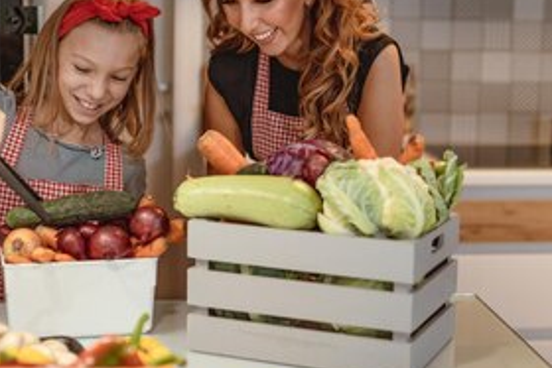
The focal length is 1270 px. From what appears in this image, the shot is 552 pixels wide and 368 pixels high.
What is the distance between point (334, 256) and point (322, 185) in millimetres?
91

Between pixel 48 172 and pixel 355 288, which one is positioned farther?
pixel 48 172

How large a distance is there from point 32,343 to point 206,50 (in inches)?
85.6

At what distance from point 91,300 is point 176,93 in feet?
6.41

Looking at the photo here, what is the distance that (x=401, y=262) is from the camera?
5.26ft

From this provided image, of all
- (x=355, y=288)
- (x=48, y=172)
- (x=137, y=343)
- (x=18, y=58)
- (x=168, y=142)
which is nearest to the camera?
(x=137, y=343)

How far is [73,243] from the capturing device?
1706 millimetres

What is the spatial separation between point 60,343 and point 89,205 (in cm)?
25

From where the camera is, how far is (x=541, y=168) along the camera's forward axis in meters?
3.56

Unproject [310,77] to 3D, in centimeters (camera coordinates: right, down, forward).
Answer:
(7, -20, 241)

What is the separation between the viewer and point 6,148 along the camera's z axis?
2.30m

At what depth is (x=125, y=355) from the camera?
4.29 ft

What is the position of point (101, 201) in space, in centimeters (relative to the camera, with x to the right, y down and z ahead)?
(-24, 2, 174)

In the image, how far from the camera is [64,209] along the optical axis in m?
1.72

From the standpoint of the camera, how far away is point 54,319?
67.6 inches

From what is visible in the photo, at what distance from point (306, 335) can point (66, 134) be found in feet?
2.60

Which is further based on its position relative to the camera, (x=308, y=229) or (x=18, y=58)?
(x=18, y=58)

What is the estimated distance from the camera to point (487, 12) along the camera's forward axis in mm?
4004

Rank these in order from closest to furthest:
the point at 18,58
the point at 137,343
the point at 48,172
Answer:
the point at 137,343 → the point at 48,172 → the point at 18,58

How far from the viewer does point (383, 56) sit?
7.95 feet

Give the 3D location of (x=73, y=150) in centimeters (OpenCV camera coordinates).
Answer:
(-36, -6, 228)

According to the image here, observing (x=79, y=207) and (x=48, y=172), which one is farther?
(x=48, y=172)

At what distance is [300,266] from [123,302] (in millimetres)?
255
